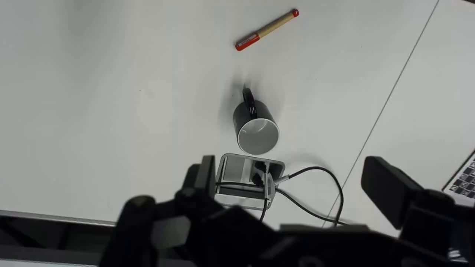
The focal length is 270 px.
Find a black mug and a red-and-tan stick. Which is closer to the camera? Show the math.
Black mug: pixel (256, 128), depth ~ 58.7 cm
Red-and-tan stick: pixel (256, 35), depth ~ 50.9 cm
Comparison: 50.9 < 58.7
Closer: red-and-tan stick
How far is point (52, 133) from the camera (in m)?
0.573
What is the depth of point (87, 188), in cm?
64.0
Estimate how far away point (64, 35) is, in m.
0.494
